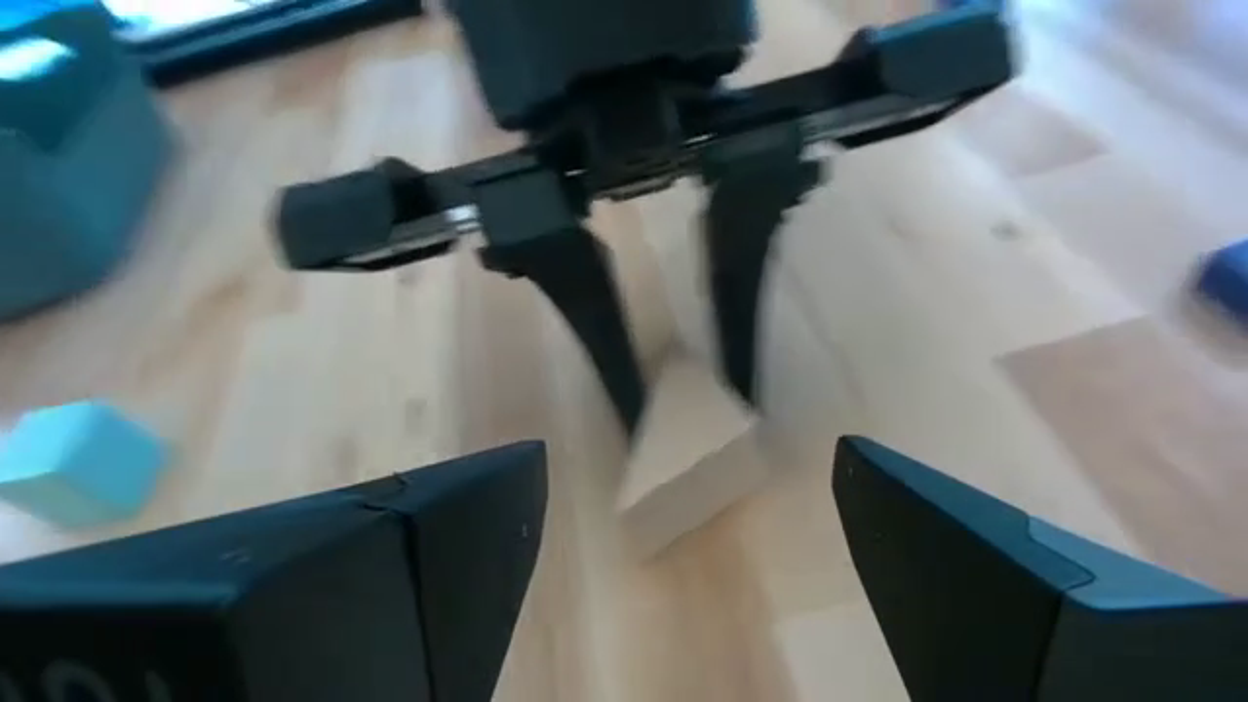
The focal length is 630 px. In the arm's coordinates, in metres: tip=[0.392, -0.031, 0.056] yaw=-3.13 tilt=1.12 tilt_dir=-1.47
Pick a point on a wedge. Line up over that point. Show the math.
Wedge: at (681, 478)
Where the gripper would land: (720, 616)
Gap right in the image ≈ -0.006 m
Gap up in the image ≈ 0.029 m
Image right, in the arm's axes = (cos(yaw), sin(yaw)) = (cos(-3.13), sin(-3.13)) = (-1.000, -0.012)
Image up, in the arm's axes = (-sin(yaw), cos(yaw)) = (0.012, -1.000)
Move = gap right * image right + gap up * image up = -0.006 * (-1.000, -0.012) + 0.029 * (0.012, -1.000) = (0.006, -0.029) m
New position = tip + move = (0.392, -0.031) + (0.006, -0.029) = (0.398, -0.060) m
Length of the move = sqrt(0.006^2 + (-0.029)^2) = 0.030 m
Lined up before the move (within 0.02 m)? 0.030 >= 0.02, so no
